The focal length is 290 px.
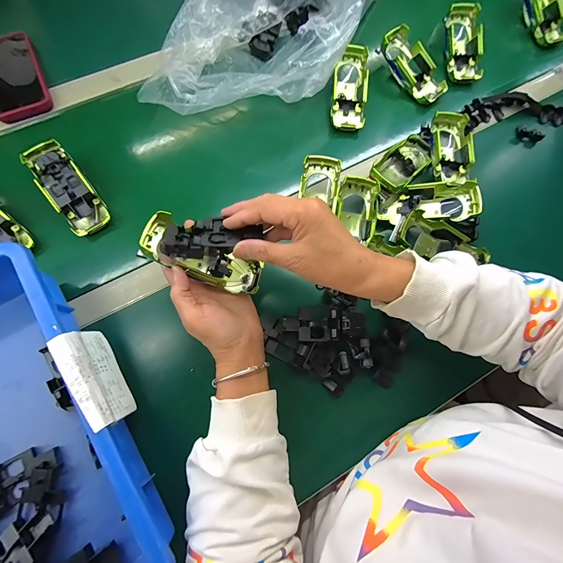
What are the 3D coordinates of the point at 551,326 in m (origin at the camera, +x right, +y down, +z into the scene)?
(0.241, 0.040, 0.259)

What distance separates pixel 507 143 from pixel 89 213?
65.7 centimetres

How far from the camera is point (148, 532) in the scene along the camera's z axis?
0.24m

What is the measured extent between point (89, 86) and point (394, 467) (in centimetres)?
66.7

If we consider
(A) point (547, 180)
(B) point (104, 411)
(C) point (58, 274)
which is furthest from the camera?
(A) point (547, 180)

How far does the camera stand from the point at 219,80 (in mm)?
476

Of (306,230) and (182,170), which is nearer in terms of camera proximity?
(306,230)

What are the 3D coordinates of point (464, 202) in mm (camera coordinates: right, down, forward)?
(258, -112, 407)

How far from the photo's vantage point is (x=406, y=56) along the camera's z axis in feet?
1.66

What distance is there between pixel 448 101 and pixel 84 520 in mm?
768

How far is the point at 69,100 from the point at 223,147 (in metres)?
0.25

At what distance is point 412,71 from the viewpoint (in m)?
0.51

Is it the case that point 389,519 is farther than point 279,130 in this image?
No

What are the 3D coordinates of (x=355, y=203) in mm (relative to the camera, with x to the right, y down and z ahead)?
(112, -118, 436)

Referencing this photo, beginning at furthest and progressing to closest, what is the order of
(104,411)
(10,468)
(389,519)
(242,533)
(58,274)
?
1. (58,274)
2. (10,468)
3. (104,411)
4. (242,533)
5. (389,519)

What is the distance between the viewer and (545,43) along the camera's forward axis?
554mm

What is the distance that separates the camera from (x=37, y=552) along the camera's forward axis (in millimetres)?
278

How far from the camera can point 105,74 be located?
475mm

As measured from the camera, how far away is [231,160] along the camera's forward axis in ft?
1.75

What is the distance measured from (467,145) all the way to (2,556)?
72.5 cm

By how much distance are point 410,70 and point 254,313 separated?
1.665 feet

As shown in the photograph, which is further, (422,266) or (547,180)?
(547,180)

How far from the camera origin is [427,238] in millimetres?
406
